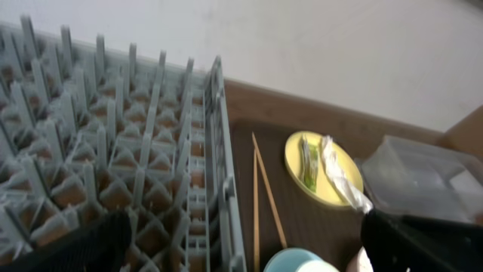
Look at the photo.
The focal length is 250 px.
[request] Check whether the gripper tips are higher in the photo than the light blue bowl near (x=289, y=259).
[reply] Yes.
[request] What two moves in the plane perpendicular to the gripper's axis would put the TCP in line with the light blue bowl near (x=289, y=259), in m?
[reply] To center the light blue bowl near (x=289, y=259) on the tool axis, the gripper moves 0.061 metres right and 0.212 metres down.
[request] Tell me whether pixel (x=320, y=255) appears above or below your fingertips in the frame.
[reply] Pixel (x=320, y=255) appears below the fingertips in the frame.
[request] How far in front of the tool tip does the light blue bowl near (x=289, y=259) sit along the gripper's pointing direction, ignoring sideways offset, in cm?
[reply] 14.4 centimetres forward.
